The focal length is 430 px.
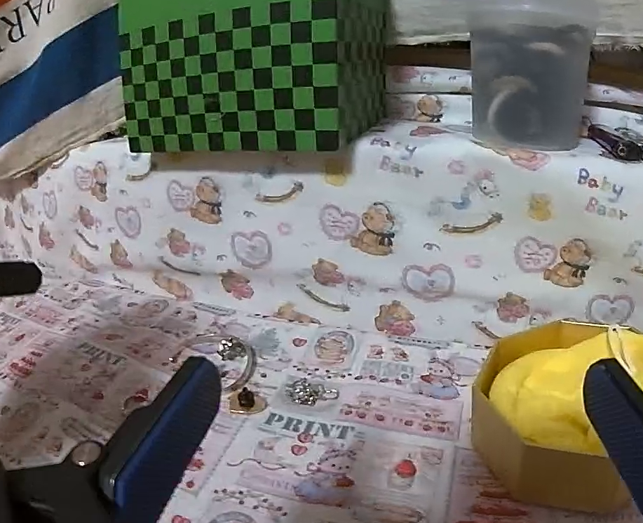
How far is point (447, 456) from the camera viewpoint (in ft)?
0.681

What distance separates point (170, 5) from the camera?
0.788 ft

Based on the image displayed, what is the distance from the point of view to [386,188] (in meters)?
0.270

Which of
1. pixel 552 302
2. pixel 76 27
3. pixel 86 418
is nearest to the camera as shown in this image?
pixel 86 418

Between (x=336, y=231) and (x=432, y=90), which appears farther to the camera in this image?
(x=432, y=90)

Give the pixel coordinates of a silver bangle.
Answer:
[228,352]

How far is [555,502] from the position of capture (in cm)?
15.8

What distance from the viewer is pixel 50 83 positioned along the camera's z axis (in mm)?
325

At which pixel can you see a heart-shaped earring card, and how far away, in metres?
(247, 399), 0.258 metres

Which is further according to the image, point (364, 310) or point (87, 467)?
point (364, 310)

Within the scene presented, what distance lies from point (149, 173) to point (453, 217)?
0.243 meters

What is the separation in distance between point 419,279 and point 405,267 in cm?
1.3

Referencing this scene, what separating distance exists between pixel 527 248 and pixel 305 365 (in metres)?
0.169

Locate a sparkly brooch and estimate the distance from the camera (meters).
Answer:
(307, 391), 0.269 meters

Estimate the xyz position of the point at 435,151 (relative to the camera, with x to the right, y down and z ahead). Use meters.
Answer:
(0.069, -0.067, 0.252)

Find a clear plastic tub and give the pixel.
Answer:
(530, 78)

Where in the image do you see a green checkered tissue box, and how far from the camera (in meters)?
[253, 57], 0.240 meters

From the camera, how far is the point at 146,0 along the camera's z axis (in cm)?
24.4

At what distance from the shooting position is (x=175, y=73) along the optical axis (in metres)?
0.262

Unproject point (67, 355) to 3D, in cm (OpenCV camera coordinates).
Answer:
(-20.8, 7.6, 29.8)

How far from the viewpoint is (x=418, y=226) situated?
0.273m

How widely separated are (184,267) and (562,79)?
32.4cm
